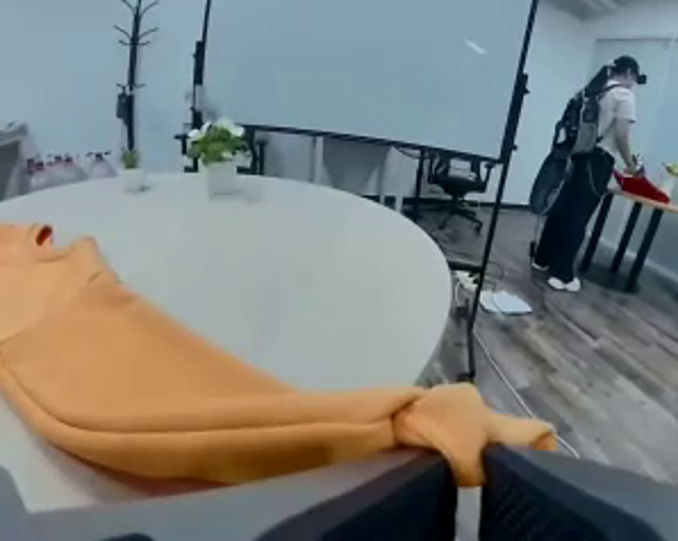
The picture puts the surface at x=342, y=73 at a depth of 113.8 cm.
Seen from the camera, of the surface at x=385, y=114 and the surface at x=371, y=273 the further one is the surface at x=385, y=114.
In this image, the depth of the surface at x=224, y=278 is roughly 41.1 cm.
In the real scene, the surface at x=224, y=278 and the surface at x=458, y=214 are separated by 311.8 cm, point to point.
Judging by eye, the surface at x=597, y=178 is 171.0 cm from the camera.
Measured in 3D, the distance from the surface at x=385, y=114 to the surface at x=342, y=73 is 21.0 cm.
